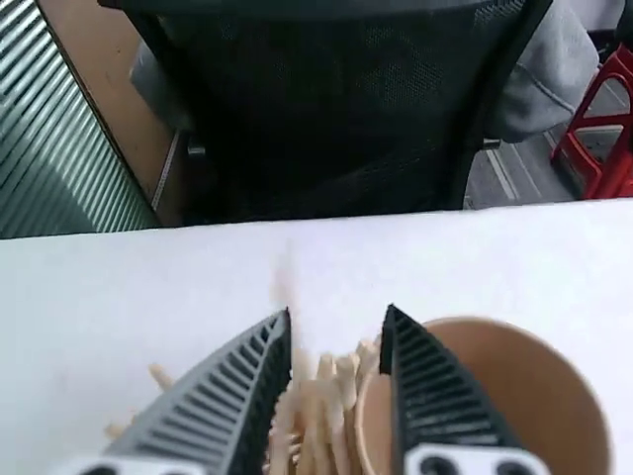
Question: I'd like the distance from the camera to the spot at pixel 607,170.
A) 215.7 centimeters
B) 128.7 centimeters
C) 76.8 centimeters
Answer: B

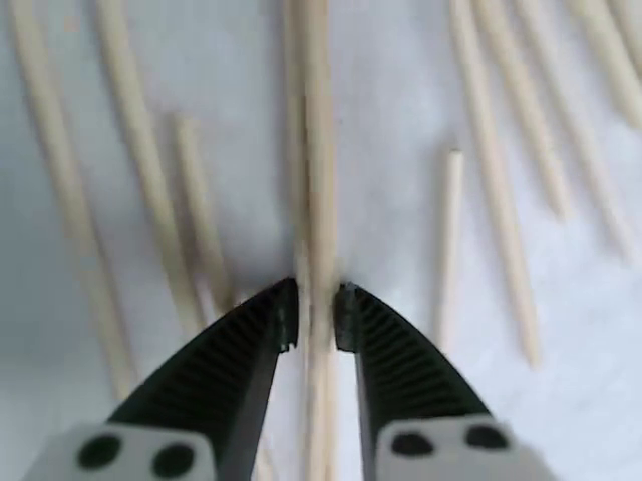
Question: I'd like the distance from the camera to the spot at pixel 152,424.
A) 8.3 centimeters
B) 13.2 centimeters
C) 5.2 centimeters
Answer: A

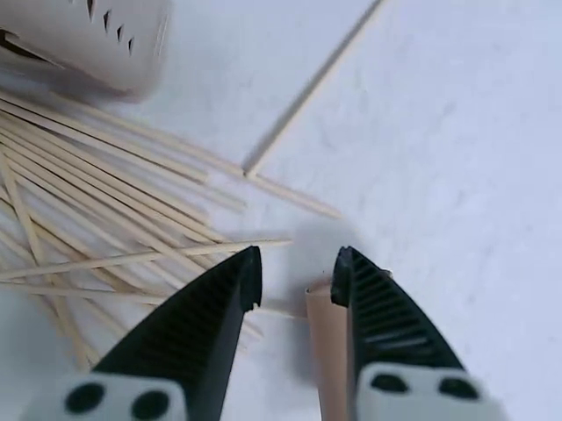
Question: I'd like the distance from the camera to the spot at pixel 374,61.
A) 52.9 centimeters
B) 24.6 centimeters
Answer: B

